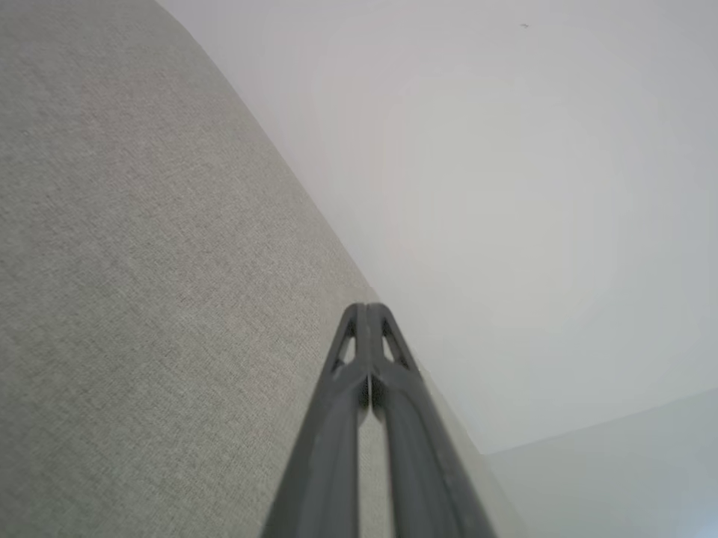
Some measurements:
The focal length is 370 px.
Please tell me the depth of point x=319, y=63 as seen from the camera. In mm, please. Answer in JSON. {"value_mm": 544}
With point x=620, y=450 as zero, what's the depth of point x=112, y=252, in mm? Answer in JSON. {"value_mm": -613}
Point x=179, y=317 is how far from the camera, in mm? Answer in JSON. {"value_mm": 200}
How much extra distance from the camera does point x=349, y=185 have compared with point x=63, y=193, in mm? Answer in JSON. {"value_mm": 436}
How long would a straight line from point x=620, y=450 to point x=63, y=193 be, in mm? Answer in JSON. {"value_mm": 1081}
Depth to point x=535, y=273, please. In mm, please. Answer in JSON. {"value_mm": 646}
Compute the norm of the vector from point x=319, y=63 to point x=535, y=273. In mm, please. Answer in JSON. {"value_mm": 495}
